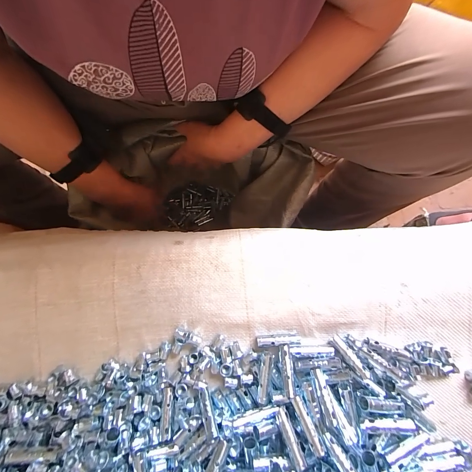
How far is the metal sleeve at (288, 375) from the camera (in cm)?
22.3
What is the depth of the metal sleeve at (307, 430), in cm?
20.1
